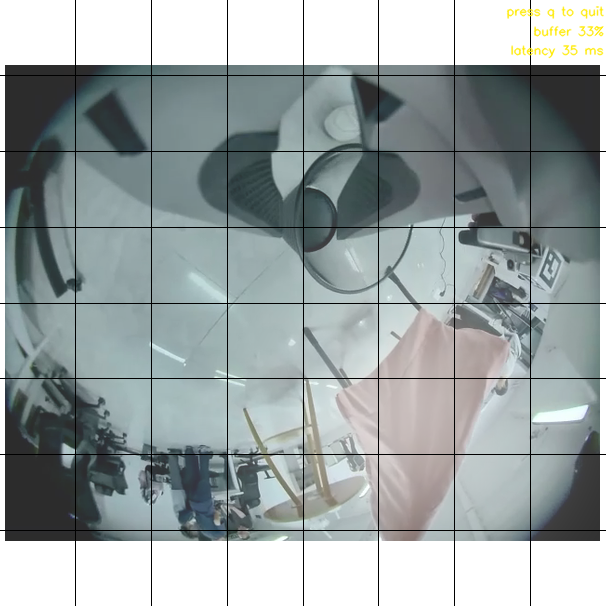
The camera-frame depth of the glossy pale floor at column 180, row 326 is 392 mm.
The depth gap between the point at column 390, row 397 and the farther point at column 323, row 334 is 349 mm.
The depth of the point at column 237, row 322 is 477 mm.
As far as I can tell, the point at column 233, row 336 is 498 mm from the camera.
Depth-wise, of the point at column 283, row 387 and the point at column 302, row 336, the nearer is the point at column 302, row 336.
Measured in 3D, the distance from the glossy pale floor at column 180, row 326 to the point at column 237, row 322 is 217 mm.
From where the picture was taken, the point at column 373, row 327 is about 855 mm away.
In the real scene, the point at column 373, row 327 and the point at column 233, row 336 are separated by 790 mm, point to point.
